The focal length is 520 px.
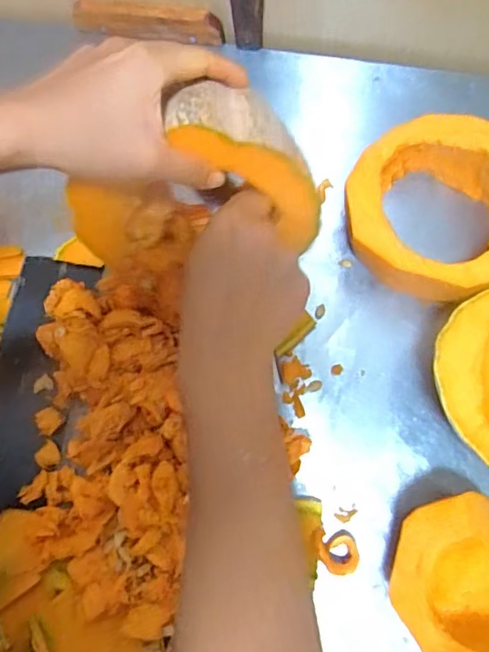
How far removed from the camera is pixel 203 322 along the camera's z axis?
0.980 ft

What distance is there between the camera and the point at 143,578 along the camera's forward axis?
359mm

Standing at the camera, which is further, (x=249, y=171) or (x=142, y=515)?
(x=142, y=515)

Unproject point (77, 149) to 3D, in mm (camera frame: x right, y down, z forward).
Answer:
(-87, -93, 272)

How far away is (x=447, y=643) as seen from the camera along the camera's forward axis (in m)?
0.316

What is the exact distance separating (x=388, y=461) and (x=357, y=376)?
6.8cm

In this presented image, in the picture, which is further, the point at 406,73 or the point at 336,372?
the point at 406,73

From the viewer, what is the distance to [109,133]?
273mm

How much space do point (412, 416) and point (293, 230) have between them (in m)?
0.175

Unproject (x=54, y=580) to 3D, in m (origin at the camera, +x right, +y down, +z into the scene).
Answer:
(-0.131, 0.175, 0.380)

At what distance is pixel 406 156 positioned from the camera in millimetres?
438

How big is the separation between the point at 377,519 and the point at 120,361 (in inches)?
8.74

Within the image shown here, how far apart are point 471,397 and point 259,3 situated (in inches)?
15.15

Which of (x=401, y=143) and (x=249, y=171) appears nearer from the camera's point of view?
(x=249, y=171)

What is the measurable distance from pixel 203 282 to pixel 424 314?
0.215 metres

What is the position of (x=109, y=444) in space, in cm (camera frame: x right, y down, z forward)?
(-9.9, 8.7, 39.6)

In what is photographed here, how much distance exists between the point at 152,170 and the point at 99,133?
0.032 metres

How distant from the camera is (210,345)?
0.963 feet

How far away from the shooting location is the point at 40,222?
1.602 feet

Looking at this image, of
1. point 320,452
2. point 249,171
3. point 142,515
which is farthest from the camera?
point 320,452

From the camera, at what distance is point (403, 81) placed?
1.627ft

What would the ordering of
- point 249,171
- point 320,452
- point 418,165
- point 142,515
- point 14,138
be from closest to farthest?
point 14,138 < point 249,171 < point 142,515 < point 320,452 < point 418,165

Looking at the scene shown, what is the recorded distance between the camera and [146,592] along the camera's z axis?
359 millimetres
